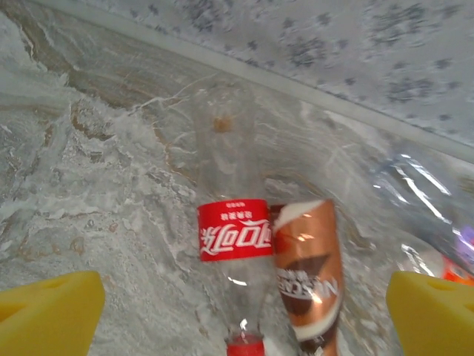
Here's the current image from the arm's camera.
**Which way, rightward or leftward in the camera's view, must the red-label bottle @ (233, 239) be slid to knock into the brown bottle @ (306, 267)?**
rightward

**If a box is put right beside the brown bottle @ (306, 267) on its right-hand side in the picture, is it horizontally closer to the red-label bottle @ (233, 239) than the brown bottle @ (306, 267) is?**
no

